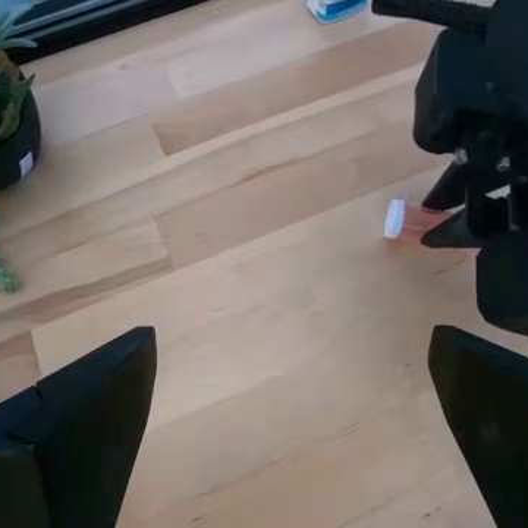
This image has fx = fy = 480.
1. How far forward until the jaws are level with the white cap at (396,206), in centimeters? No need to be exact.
24 centimeters.
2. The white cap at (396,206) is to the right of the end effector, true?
Yes.
